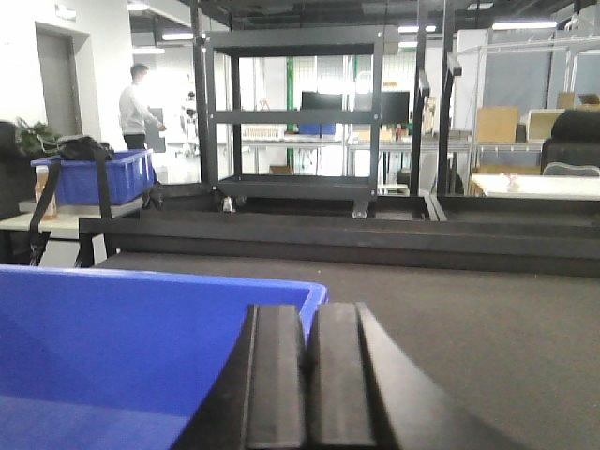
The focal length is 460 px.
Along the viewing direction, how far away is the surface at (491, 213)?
Close to 166.8 cm.
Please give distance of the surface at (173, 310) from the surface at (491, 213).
That's roughly 142.2 cm.
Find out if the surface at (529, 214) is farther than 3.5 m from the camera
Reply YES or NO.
NO.
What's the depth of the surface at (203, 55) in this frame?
Roughly 183.0 cm from the viewpoint.
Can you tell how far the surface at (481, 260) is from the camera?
Maybe 104.6 cm.
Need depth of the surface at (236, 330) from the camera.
Approximately 51.2 cm.
